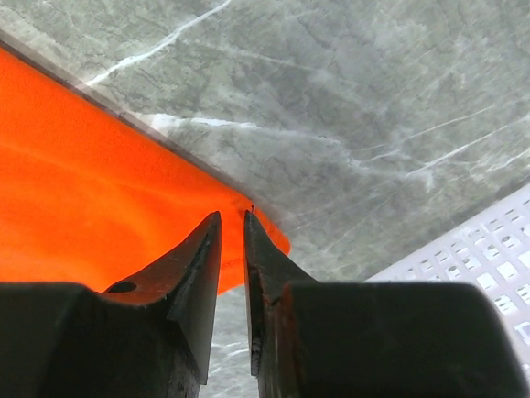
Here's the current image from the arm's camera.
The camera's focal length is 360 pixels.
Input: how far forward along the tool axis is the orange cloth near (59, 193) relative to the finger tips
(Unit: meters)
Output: 0.007m
